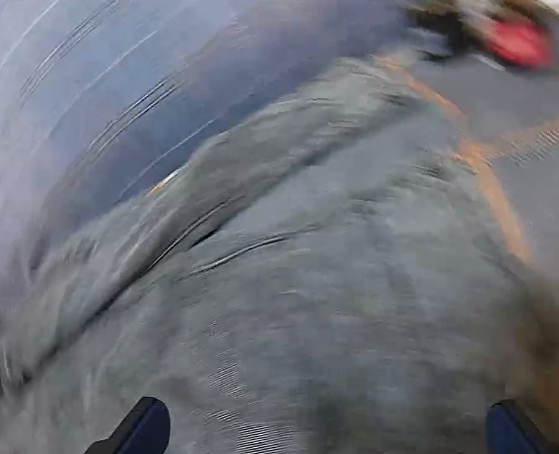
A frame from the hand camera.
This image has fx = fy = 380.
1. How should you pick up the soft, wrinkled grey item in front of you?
Pinch a raised fold or an edge gently and lift it slowly so that it doesn't slip or snag.
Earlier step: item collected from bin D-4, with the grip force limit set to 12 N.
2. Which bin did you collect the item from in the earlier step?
I collected the item from bin D-4.
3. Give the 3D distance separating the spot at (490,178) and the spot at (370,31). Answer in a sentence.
The estimated distance from the spot at (370,31) to the spot at (490,178) is 341 mm.
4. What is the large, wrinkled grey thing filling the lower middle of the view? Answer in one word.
Cloth
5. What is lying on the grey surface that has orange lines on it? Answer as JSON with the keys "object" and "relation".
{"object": "grey cloth", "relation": "on"}
